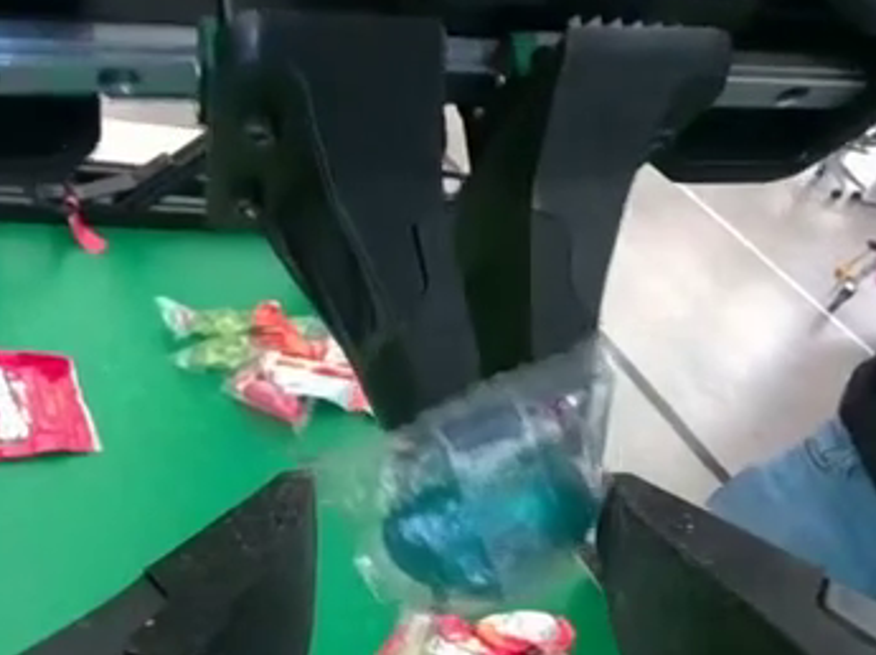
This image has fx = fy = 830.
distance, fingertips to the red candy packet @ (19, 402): 44.6 centimetres.
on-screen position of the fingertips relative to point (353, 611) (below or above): Above.
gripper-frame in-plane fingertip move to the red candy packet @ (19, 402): Left by 23.1 centimetres and down by 13.4 centimetres.
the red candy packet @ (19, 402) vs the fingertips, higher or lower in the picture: Higher.
